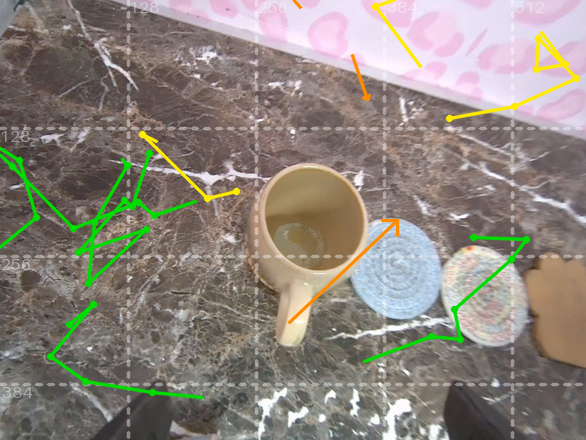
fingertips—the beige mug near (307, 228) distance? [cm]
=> About 22.6 cm straight-line.
